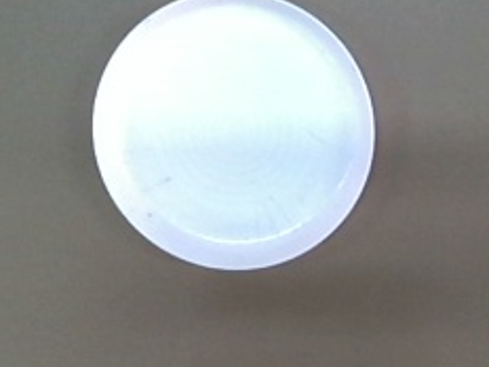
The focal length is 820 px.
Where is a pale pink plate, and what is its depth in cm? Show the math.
Location: (232, 131)
Edge pixels: (132, 29), (333, 230)
Size in the image = √((333 - 132)² + (230 - 29)²) = 284 px
True size ≈ 18.7 cm
Distance = focal length · true size / size in the image = 820 · 18.7 / 284 = 54.0 cm
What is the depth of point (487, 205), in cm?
56.7
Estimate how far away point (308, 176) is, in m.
0.56
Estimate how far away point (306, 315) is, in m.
0.59
